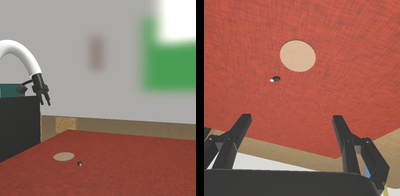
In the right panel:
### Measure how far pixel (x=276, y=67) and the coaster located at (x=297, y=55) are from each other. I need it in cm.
8.4 cm

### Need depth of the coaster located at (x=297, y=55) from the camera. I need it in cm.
36.6 cm

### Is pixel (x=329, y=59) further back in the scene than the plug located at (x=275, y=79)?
no

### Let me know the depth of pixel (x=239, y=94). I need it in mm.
554 mm

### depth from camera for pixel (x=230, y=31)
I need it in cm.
34.1 cm

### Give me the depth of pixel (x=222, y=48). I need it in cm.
38.5 cm

